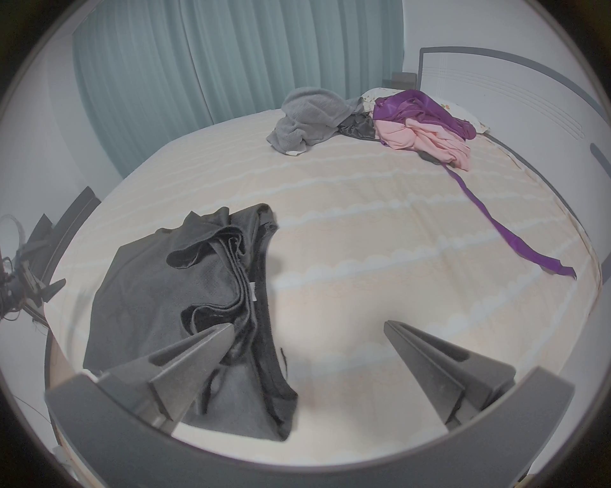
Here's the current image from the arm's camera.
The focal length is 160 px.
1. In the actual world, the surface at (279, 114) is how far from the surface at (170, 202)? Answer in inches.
29.2 in
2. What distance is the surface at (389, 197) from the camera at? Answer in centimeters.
20.6 cm
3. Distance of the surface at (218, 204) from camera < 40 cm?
Yes
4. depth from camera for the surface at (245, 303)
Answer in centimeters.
12.9 cm
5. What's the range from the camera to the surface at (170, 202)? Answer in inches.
10.9 in
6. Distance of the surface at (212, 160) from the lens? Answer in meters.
0.381 m
